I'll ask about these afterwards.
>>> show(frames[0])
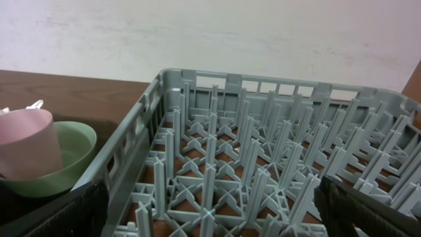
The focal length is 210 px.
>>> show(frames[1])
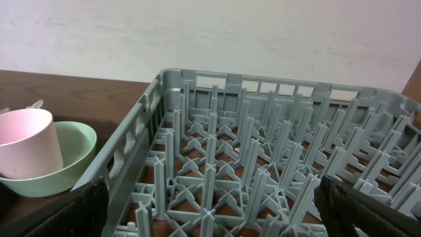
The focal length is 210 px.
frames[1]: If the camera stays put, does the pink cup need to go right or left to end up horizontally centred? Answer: right
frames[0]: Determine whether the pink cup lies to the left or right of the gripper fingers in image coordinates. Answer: left
